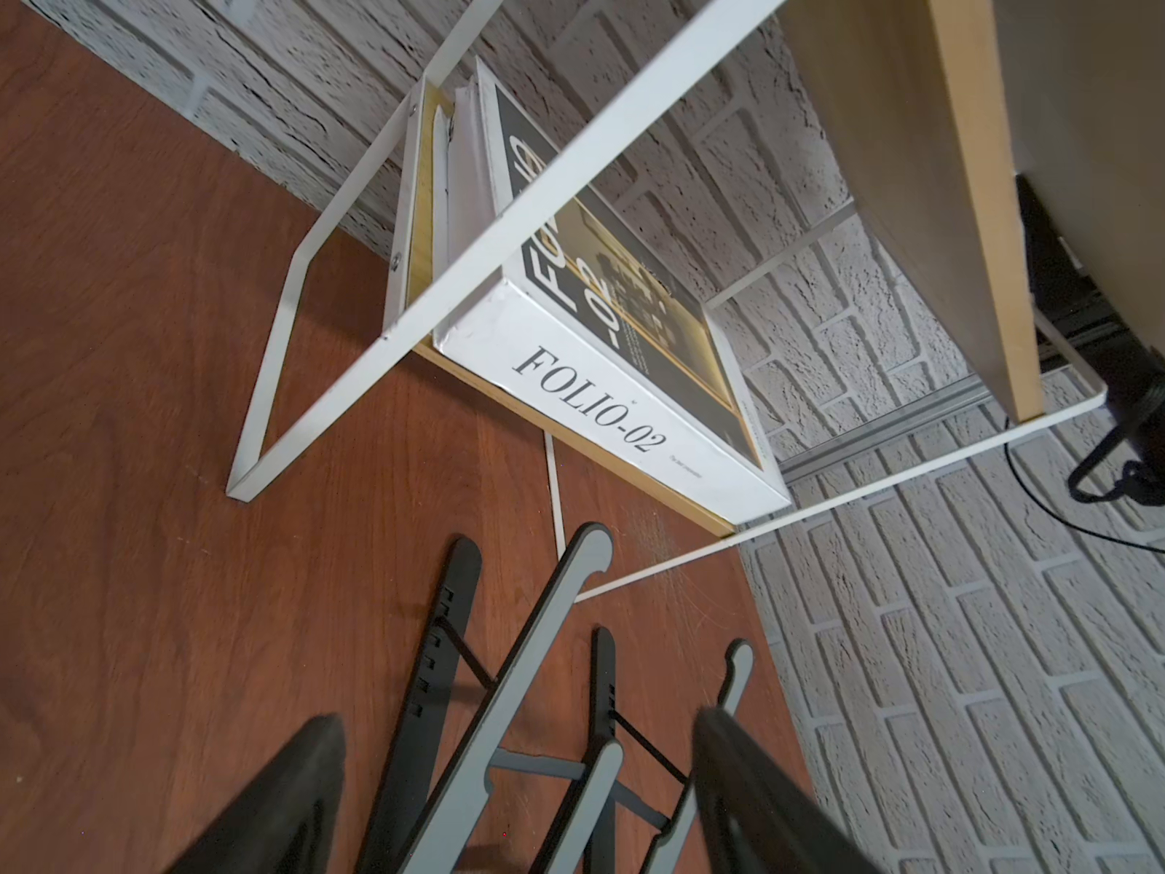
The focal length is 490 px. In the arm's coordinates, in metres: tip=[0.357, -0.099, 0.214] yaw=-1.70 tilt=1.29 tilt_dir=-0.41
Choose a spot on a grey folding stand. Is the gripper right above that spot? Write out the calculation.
Grey folding stand: pixel (418, 829)
Where the gripper would land: (187, 816)
Offset right in the picture ≈ 0.089 m
Offset up in the picture ≈ -0.001 m
Picture right, in the arm's axes = (cos(yaw), sin(yaw)) = (cos(-1.70), sin(-1.70)) = (-0.129, -0.992)
Picture up, in the arm's axes = (-sin(yaw), cos(yaw)) = (0.992, -0.129)
Move = offset right × picture right + offset up × picture up = 0.089 × (-0.129, -0.992) + (-0.001) × (0.992, -0.129) = (-0.012, -0.088) m
New position = tip + move = (0.357, -0.099) + (-0.012, -0.088) = (0.345, -0.187) m
Distance to move = √((-0.012)² + (-0.088)²) = 0.089 m
Lined up (within 0.02 m)? 0.089 ≥ 0.02, so no
